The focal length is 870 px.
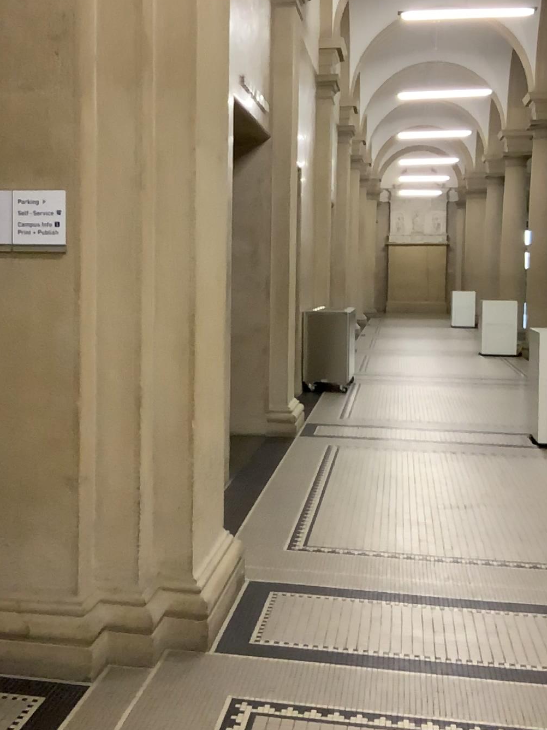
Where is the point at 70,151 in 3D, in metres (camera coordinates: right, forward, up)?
(-0.76, 3.19, 0.80)

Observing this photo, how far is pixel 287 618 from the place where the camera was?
3.86 m

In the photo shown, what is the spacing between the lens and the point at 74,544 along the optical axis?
3.37 m

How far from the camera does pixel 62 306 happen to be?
128 inches

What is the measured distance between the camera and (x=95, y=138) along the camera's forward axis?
3.24 meters

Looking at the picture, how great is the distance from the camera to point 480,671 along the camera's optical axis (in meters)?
3.44

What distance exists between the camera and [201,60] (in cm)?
343

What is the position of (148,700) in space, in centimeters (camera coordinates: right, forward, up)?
(-44, 313, -117)

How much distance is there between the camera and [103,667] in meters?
3.33

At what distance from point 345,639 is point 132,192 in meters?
2.01

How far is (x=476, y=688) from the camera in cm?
331

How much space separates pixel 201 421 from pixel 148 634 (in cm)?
86

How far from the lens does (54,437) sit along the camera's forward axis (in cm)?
332

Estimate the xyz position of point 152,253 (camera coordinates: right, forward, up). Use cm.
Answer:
(-48, 345, 44)
